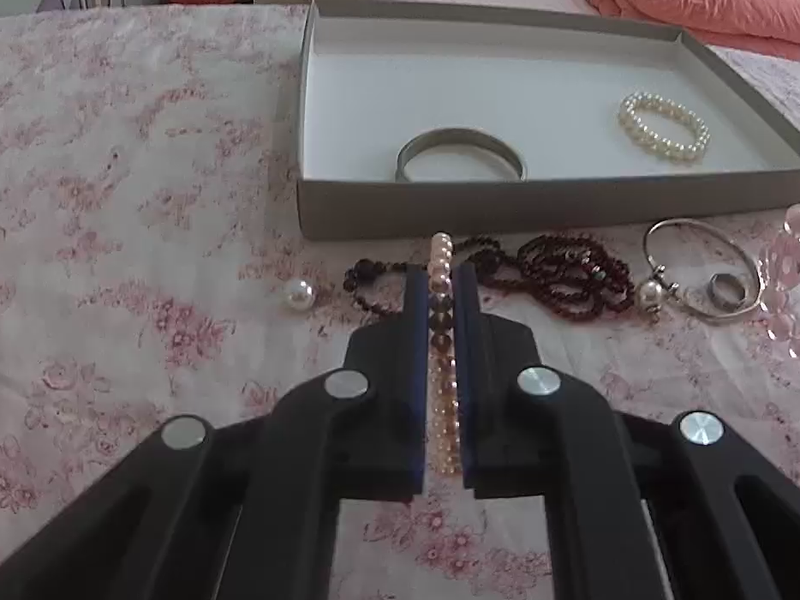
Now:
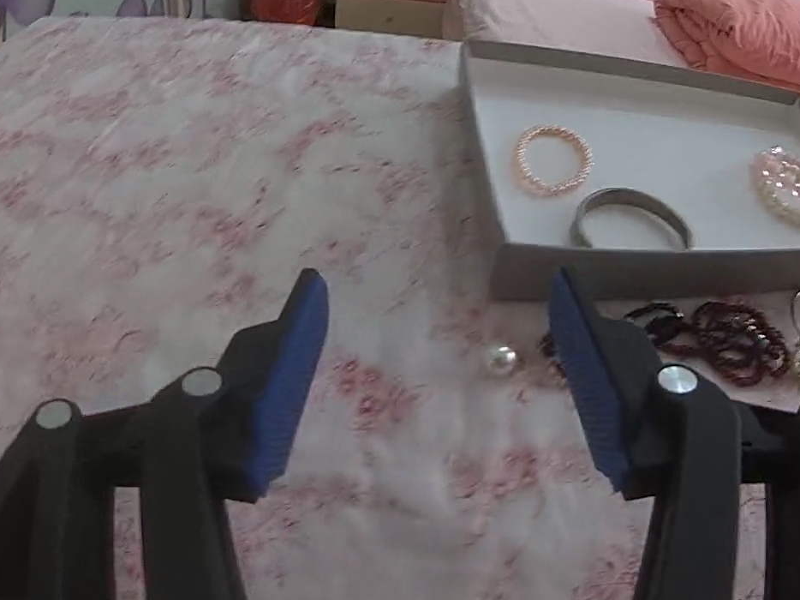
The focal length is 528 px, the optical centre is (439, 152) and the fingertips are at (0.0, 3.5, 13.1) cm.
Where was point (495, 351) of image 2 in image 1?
[296, 286]
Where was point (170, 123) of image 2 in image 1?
[45, 106]
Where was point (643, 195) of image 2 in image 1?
[478, 132]
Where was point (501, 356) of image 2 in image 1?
[301, 291]
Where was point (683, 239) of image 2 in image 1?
[518, 173]
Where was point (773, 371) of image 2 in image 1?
[614, 305]
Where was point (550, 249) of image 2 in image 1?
[350, 184]
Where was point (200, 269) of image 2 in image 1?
[54, 230]
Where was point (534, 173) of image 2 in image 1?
[367, 119]
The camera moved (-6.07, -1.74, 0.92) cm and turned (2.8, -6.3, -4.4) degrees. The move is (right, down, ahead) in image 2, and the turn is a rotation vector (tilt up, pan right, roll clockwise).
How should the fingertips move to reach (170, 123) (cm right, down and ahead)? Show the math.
In image 1: (45, 106)
Lens distortion: too large to triangulate
Depth by eye ≈ 30.0 cm
Right of the camera ≈ -16.9 cm
Down from the camera ≈ -1.8 cm
Offset = (right, down, depth) - fingertips = (-16.9, -1.8, 30.0) - (0.0, 3.5, 13.1) = (-16.9, -5.3, 16.9) cm
Would the fingertips close on that exact spot? no
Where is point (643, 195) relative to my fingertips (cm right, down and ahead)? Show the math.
In image 1: (478, 132)
Lens distortion: too large to triangulate
Depth by eye ≈ 28.1 cm
Right of the camera ≈ 11.5 cm
Down from the camera ≈ 2.4 cm
Offset = (right, down, depth) - fingertips = (11.5, 2.4, 28.1) - (0.0, 3.5, 13.1) = (11.5, -1.1, 15.0) cm
Would the fingertips close on that exact spot? no
